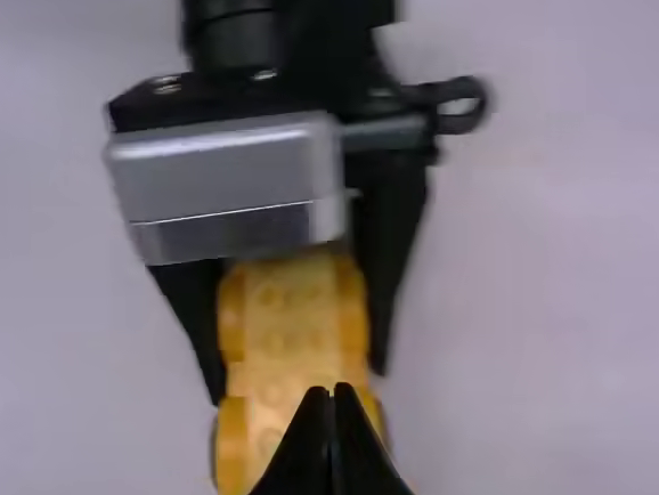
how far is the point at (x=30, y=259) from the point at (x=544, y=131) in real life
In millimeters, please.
My estimate is 270mm.
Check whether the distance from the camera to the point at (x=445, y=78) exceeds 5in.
Yep
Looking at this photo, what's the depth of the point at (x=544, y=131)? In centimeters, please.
Estimated at 24.4cm.
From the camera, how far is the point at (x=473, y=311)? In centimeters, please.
It's roughly 20.1cm from the lens.
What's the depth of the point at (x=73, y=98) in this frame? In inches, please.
Roughly 9.8in from the viewpoint.
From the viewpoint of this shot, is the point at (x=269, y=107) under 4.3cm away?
Nope
